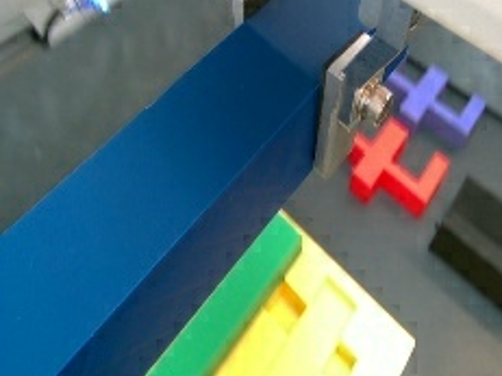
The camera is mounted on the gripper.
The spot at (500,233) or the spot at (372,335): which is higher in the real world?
It's the spot at (372,335).
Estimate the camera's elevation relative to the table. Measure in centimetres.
The camera is at 39.2 cm.
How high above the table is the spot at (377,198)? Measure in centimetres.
Its height is 0.0 cm.
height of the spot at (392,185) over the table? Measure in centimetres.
It's 1.7 cm up.
